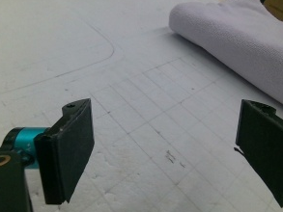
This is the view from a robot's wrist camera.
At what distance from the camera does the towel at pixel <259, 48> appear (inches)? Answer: The camera is 7.9 inches from the towel at pixel <259, 48>.
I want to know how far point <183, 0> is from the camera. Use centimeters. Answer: Roughly 39.1 centimeters from the viewpoint.
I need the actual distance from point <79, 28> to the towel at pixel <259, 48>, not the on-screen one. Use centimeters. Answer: Approximately 19.3 centimeters.
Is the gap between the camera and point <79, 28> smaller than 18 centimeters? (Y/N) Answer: N
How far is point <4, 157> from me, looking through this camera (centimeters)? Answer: Roughly 6.4 centimeters from the viewpoint.
